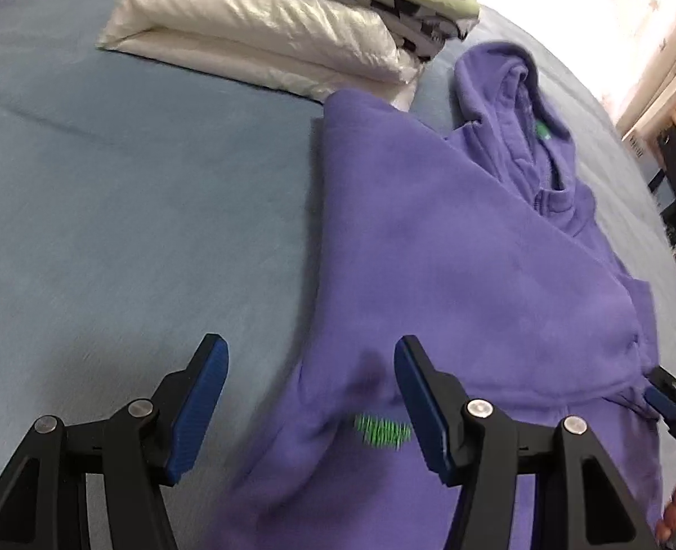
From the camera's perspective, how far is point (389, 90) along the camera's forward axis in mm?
281

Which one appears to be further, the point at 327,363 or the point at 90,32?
the point at 90,32

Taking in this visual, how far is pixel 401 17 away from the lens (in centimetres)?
23.5

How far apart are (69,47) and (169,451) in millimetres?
371

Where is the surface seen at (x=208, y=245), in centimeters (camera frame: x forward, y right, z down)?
(19.0, -7.4, -1.6)

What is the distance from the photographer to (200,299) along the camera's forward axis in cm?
17.5

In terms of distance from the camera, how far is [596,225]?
38.9cm

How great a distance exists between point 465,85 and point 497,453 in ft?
1.42

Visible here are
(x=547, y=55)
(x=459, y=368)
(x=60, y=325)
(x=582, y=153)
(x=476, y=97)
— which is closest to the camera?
(x=60, y=325)

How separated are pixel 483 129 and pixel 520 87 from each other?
0.649 ft

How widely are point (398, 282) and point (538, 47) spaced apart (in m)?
1.23

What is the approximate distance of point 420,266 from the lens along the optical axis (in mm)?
208

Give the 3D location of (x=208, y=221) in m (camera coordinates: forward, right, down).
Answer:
(0.197, -0.078, -0.031)

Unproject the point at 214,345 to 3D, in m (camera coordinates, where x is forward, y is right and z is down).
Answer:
(0.107, -0.040, 0.023)

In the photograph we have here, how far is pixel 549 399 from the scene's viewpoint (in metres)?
0.21

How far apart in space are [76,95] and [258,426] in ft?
0.92

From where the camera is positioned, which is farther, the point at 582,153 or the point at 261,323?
the point at 582,153

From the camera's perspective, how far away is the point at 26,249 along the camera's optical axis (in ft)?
0.45

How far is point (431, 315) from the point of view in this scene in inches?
7.94

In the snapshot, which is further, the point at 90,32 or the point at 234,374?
the point at 90,32

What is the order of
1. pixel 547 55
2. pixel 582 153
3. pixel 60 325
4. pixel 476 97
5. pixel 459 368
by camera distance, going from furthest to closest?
pixel 547 55, pixel 582 153, pixel 476 97, pixel 459 368, pixel 60 325

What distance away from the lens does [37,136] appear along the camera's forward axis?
166 millimetres

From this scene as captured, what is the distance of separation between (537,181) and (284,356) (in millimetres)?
342
